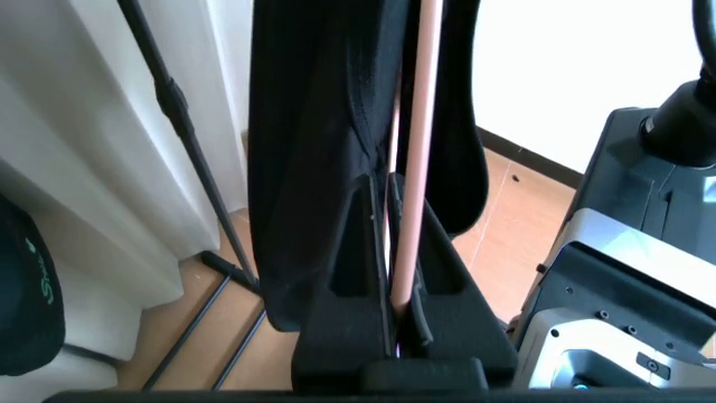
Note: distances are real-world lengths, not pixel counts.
Measured point to point, the spot at (133, 208) and the spot at (549, 224) are 1370mm apart.
In camera coordinates, the spot at (549, 224) has a depth of 1378mm.
Seen from the camera, the spot at (238, 225) lies at a depth of 1261mm.
